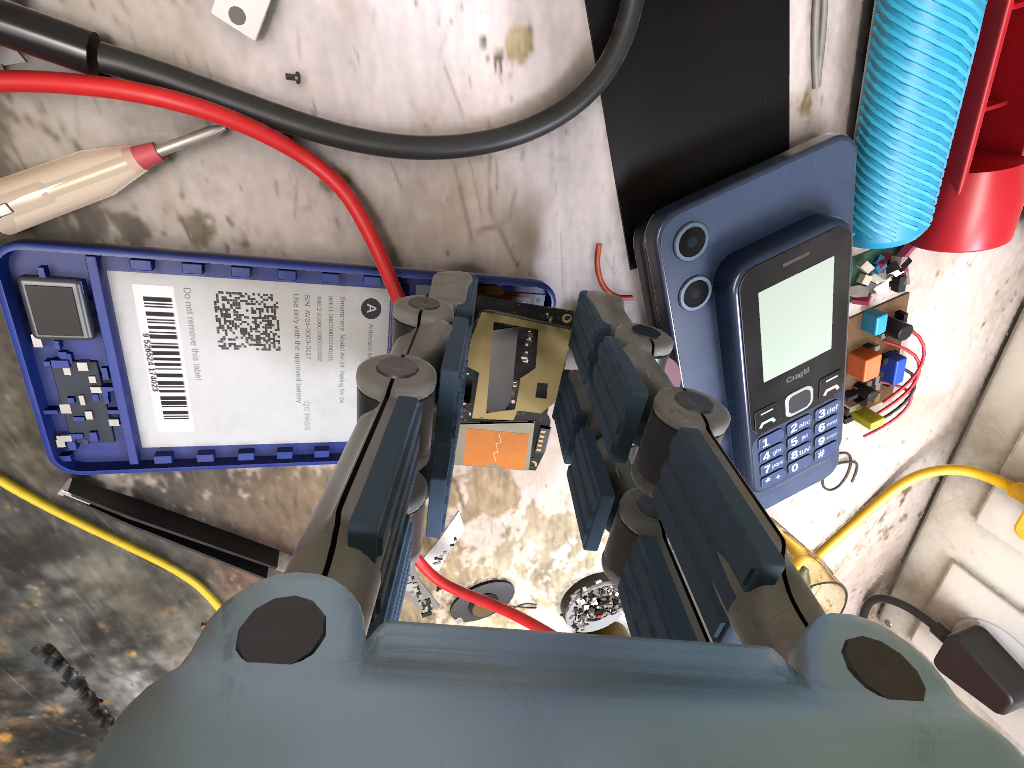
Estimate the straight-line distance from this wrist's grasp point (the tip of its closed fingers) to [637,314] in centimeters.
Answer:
7.1

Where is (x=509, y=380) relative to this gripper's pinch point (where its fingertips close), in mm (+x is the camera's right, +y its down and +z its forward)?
(-3, 0, 22)

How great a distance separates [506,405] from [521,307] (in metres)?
0.04

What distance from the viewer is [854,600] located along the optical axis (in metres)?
0.37

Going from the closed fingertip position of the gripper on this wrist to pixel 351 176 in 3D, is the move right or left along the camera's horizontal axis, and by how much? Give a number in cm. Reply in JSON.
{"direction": "left", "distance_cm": 4.9}

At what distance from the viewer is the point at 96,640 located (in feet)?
0.64

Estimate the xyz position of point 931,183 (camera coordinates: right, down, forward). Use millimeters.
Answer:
(145, -69, 175)

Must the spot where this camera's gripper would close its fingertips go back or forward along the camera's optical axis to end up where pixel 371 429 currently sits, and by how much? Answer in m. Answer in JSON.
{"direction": "back", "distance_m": 0.070}

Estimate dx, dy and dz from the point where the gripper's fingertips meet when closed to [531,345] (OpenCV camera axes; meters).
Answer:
(0.004, -0.012, 0.017)

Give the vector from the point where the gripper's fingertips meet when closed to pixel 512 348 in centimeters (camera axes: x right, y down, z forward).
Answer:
(-0.2, -1.1, 1.6)

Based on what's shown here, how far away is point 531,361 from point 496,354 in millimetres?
12

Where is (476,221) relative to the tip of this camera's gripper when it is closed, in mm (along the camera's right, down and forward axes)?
(-14, -51, 13)

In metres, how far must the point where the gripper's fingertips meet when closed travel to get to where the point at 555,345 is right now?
0.02

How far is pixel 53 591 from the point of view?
18.1cm

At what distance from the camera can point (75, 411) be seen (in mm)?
151

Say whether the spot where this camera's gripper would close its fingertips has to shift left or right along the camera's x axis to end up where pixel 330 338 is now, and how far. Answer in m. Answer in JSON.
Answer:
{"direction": "left", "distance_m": 0.061}

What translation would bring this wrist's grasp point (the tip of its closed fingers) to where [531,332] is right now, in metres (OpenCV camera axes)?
(0.004, -0.016, 0.014)

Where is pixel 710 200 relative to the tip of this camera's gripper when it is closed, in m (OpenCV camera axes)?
(0.061, -0.058, 0.013)

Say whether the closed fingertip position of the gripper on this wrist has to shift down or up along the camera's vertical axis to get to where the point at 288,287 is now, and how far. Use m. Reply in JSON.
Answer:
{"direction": "up", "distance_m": 0.028}
